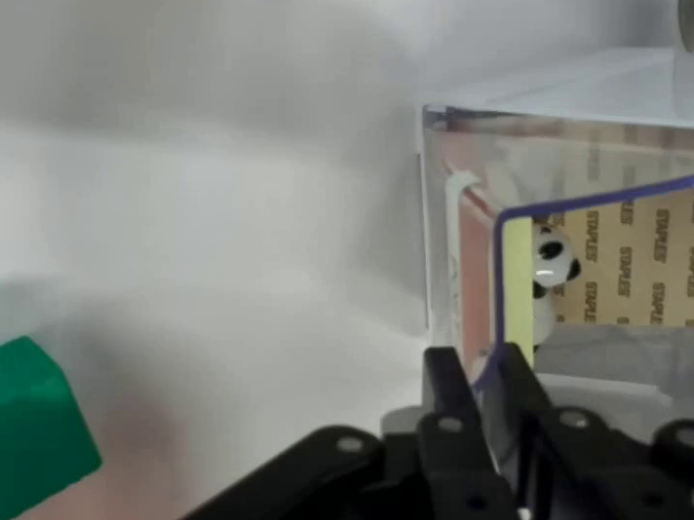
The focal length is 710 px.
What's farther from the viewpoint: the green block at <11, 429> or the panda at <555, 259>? panda
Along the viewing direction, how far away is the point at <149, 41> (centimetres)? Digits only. 19.0
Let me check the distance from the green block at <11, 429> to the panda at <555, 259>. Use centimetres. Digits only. 15.8
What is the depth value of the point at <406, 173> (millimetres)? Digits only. 260
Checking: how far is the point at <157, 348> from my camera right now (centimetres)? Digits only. 21.3
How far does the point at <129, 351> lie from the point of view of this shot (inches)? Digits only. 8.2
